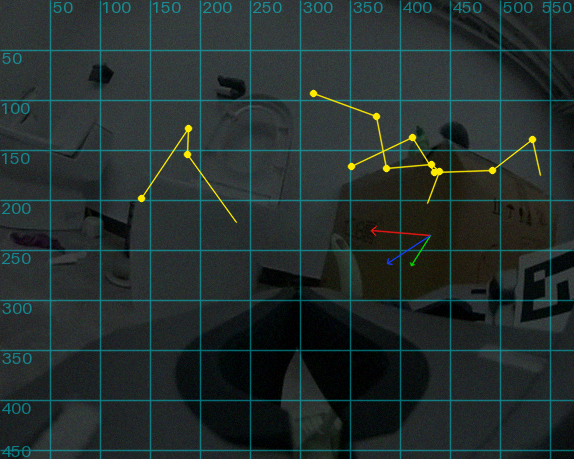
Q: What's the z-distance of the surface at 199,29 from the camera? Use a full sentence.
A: The distance between the lens and the surface at 199,29 is 1013 millimeters.
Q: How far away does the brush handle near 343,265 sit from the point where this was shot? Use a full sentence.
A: Relative to the camera, the brush handle near 343,265 sits at a depth of 214 millimeters.
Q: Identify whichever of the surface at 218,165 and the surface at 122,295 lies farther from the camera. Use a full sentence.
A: Looking at the surface at 218,165 and the surface at 122,295, the one further back is the surface at 218,165.
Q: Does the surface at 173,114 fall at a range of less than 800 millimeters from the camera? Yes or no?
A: No
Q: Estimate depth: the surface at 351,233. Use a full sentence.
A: The depth of the surface at 351,233 is 822 millimeters.
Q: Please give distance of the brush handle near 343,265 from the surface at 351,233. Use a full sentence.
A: The brush handle near 343,265 and the surface at 351,233 are 641 millimeters apart.
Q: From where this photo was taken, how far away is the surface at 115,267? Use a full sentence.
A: The surface at 115,267 lies at roughly 732 millimeters from the camera.
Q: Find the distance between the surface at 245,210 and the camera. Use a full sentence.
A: In this image, the depth of the surface at 245,210 is roughly 417 millimeters.
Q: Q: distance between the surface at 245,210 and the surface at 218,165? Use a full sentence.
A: The 3D distance between the surface at 245,210 and the surface at 218,165 comes to 490 millimeters.
